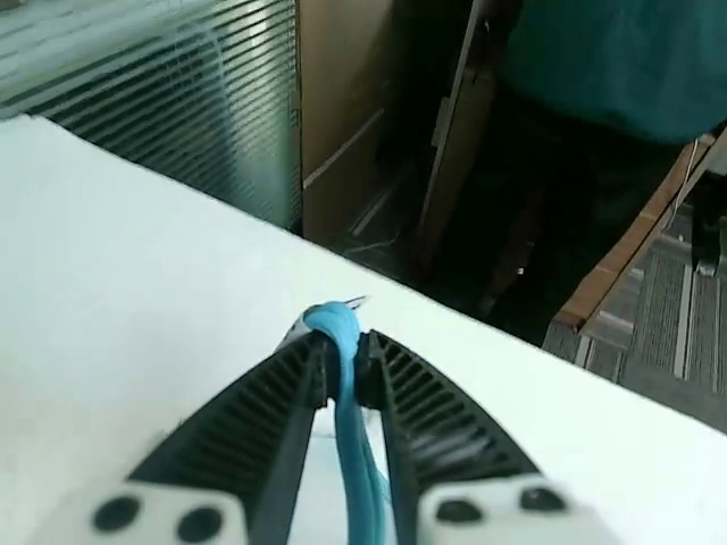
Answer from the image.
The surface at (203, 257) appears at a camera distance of 19.8 in.
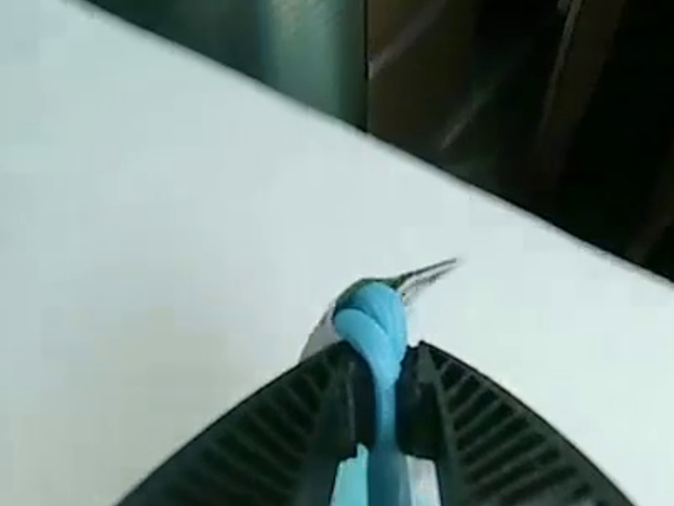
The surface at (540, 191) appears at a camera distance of 67.7 in.
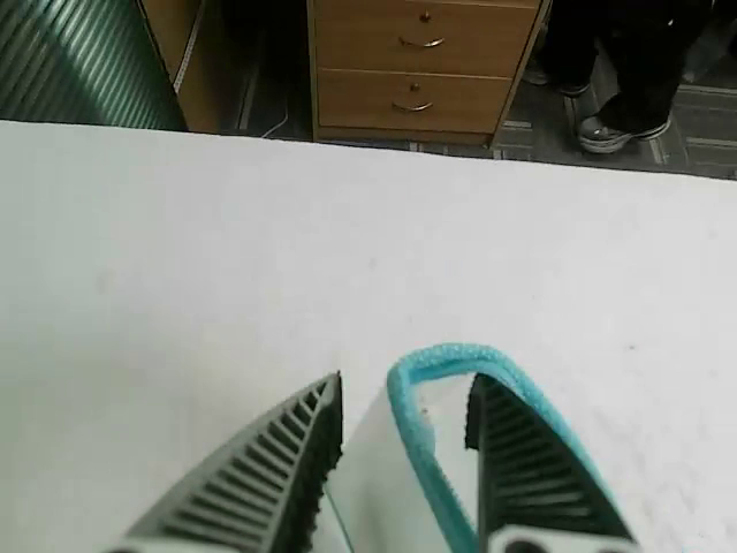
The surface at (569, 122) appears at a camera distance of 66.8 in.
